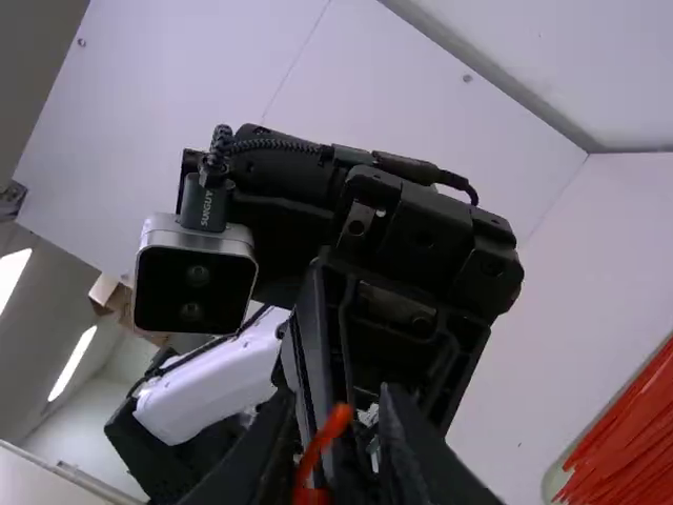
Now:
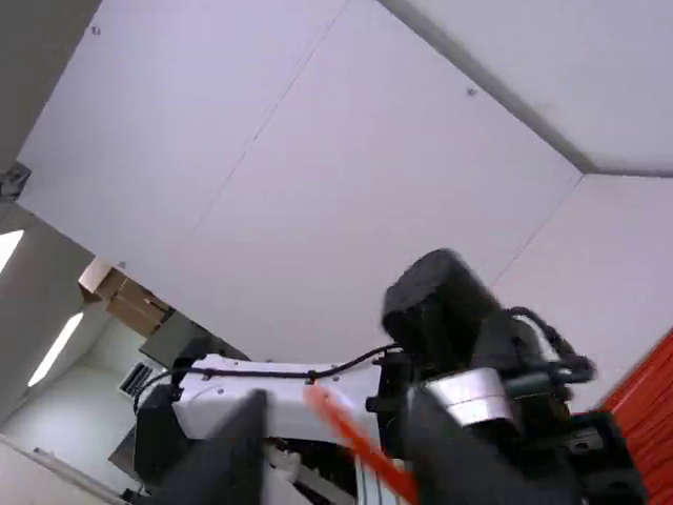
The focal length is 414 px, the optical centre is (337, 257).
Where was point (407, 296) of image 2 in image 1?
moved
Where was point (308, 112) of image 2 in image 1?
[301, 109]
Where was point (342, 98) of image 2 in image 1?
[334, 93]
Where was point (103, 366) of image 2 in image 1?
[120, 378]
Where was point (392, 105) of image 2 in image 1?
[387, 97]
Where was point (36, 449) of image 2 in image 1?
[59, 462]
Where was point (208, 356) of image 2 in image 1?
moved
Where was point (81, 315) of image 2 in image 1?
[94, 328]
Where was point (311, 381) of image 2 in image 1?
moved
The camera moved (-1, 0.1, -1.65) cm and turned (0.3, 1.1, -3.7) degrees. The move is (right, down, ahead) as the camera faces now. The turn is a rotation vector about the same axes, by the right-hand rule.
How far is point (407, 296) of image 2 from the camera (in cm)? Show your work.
Match in image 1: it moved, so can't triangulate
Depth by eye ≈ 28.3 cm
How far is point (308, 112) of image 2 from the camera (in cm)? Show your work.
Match in image 1: (301, 109)
Lens distortion: small
With the camera's turn undone = (301, 109) rotated by (-0.3, -1.1, 3.7) degrees = (303, 109)
Shift in x = 303 - 308 = -5 px, too small to triangulate
Depth by eye ≈ 84.0 cm
